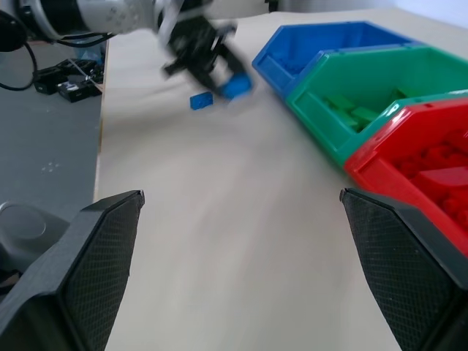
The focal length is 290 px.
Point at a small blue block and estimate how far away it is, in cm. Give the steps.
Pixel: (200, 102)
Edges: (190, 104), (213, 98)
Apparent size = √((213 - 190)² + (104 - 98)²) = 24 px
Actual size ≈ 3.1 cm
Depth = focal length · actual size / apparent size = 290 · 3.1 / 24 = 37.5 cm
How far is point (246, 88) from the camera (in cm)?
34.2
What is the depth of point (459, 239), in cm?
17.3
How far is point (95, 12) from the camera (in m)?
0.305
